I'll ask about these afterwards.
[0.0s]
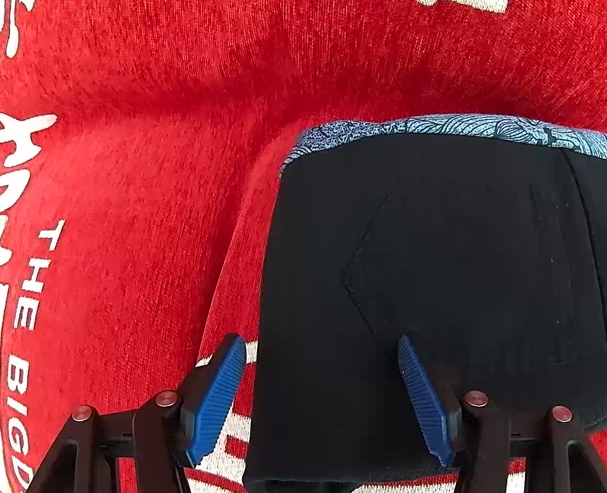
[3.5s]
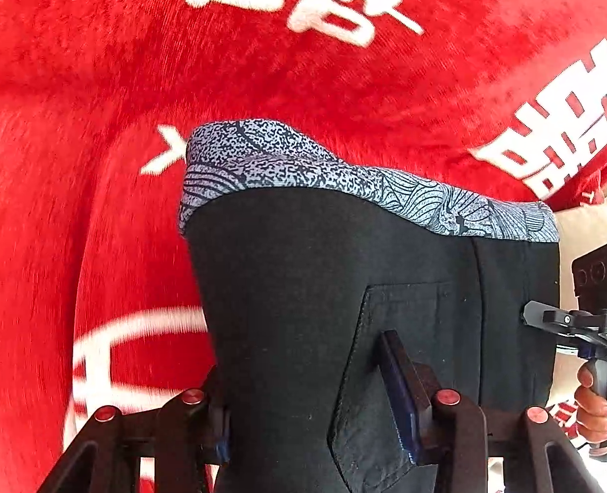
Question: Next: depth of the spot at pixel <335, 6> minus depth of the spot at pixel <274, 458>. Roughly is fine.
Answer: ~8 cm

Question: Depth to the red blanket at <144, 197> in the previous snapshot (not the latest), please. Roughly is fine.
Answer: ~22 cm

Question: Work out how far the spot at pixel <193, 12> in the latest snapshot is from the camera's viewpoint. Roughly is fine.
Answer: ~15 cm

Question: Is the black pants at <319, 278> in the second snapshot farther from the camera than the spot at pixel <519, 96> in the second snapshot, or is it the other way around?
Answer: The spot at pixel <519, 96> in the second snapshot

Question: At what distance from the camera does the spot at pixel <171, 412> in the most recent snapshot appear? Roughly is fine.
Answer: ~7 cm

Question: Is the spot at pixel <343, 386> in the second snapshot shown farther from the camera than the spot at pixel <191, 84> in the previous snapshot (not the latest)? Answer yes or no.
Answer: No

